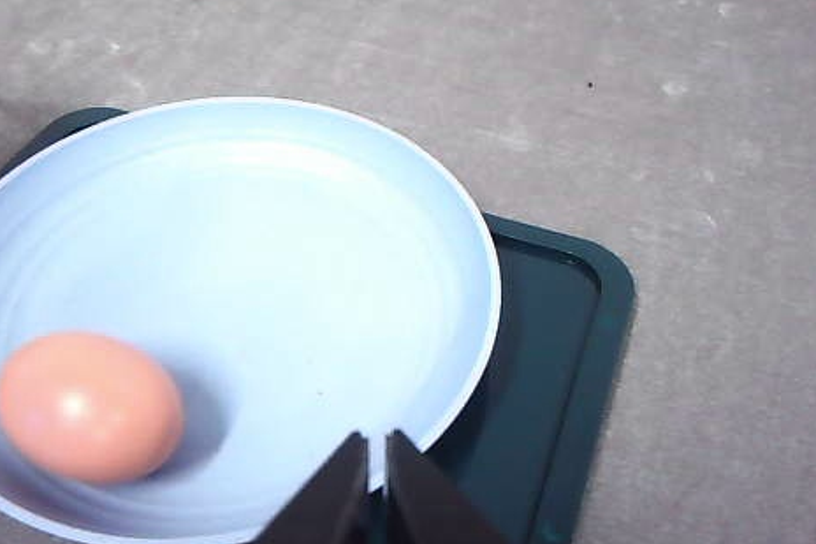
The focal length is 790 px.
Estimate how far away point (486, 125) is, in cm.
37.7
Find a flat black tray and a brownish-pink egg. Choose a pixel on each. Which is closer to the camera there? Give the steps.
Flat black tray: at (561, 337), depth: about 29.2 cm
Brownish-pink egg: at (88, 407), depth: about 22.6 cm
Compare the depths: 22.6 < 29.2
Closer to the camera: brownish-pink egg
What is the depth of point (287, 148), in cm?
34.0
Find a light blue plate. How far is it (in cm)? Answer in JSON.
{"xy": [254, 250], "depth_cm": 31.5}
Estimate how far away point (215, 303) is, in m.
0.298
